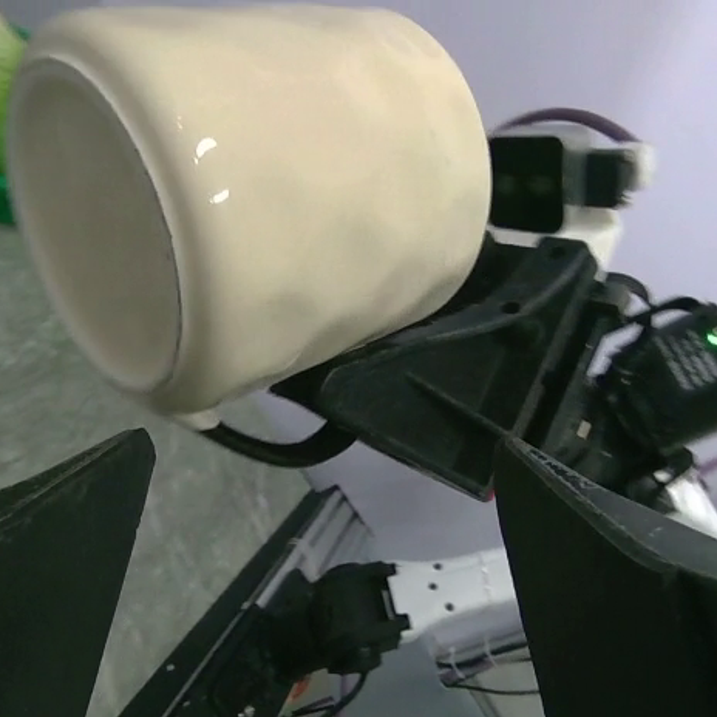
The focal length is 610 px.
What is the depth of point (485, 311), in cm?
20.6
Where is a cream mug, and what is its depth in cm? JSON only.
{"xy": [251, 186], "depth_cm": 10.4}
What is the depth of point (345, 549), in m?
0.795
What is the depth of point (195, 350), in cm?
11.3
